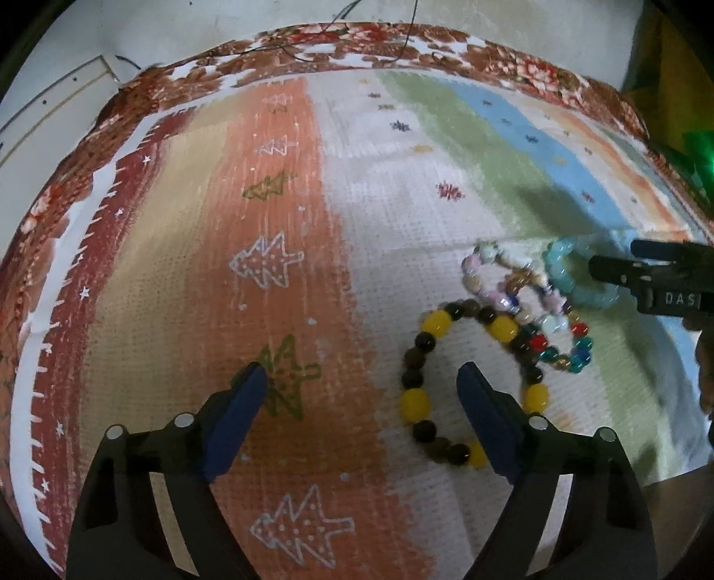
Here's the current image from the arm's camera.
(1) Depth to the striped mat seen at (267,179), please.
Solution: 18.8 cm.
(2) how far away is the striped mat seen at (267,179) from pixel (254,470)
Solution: 19.0 cm.
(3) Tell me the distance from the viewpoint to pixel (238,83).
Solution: 35.9 cm.
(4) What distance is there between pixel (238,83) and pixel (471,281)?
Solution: 52.9 cm.
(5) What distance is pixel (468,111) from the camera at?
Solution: 29.2 cm.
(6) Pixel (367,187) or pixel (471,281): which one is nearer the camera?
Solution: Pixel (471,281).
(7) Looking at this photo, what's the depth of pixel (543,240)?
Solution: 16.9 cm.
